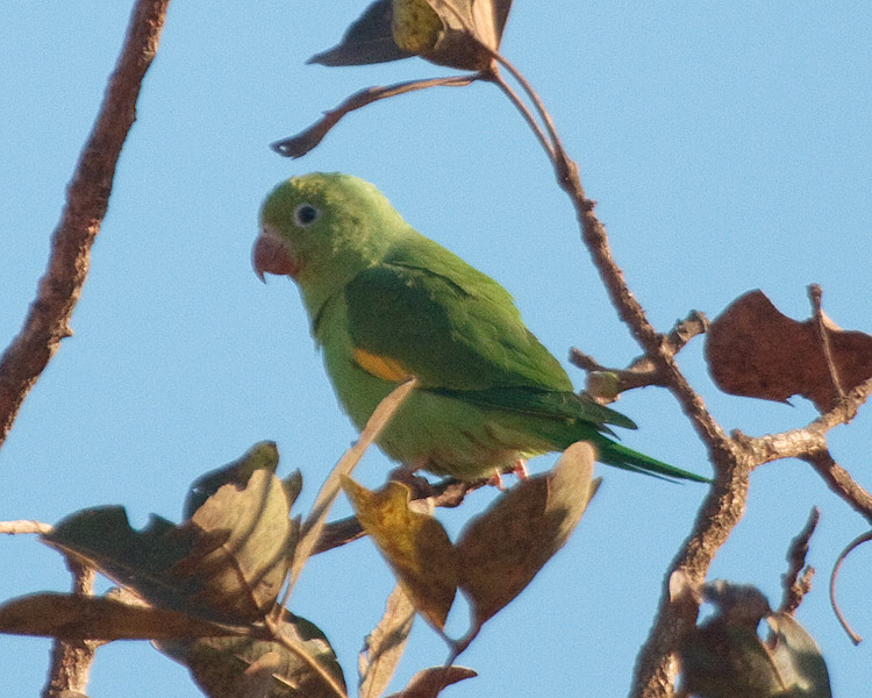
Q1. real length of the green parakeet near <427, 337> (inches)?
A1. I'd say 8.3 inches.

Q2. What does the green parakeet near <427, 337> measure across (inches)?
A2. About 3.1 inches.

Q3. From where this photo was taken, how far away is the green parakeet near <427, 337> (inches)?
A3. Maybe 26.0 inches.

